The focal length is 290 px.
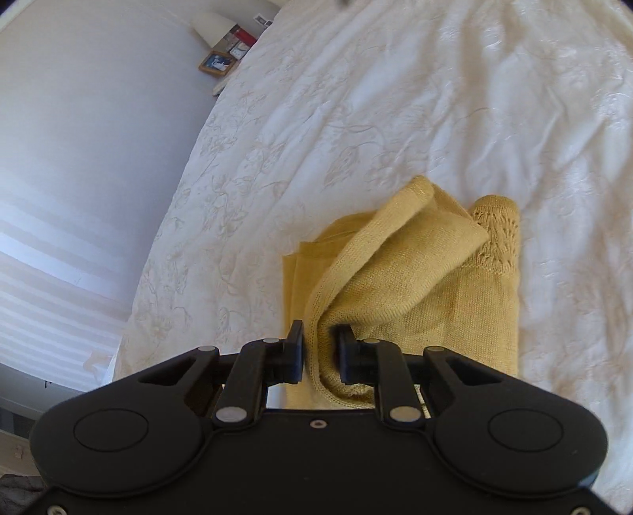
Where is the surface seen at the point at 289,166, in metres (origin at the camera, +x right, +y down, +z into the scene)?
(-0.047, -0.141, 0.427)

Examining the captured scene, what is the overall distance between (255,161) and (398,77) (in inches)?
11.36

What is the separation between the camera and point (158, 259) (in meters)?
0.61

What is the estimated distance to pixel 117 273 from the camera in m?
1.12

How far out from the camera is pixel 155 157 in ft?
4.10

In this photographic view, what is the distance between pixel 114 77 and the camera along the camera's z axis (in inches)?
39.99

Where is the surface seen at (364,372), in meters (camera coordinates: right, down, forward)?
(0.015, 0.040, 0.099)

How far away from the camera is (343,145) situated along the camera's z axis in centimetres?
36.2

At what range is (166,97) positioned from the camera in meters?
1.27

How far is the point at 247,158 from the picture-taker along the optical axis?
0.53 m

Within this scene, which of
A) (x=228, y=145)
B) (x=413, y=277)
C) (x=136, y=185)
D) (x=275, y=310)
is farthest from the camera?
(x=136, y=185)

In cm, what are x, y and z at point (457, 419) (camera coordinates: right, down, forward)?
(2.9, 3.4, 5.1)

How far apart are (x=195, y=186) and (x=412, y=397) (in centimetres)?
69.5

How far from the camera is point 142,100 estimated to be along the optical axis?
1165 mm

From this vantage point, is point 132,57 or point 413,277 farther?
point 132,57

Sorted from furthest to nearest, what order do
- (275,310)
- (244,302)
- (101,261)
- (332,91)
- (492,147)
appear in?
1. (101,261)
2. (332,91)
3. (244,302)
4. (275,310)
5. (492,147)

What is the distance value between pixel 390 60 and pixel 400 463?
48.3 centimetres

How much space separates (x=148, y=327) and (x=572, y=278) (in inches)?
27.76

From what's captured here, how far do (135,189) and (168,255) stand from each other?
0.87 meters

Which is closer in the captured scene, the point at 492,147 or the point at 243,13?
the point at 492,147

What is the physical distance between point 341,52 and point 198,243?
1.533 ft

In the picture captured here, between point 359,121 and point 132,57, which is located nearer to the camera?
point 359,121

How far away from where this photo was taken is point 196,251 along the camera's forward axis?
524 mm
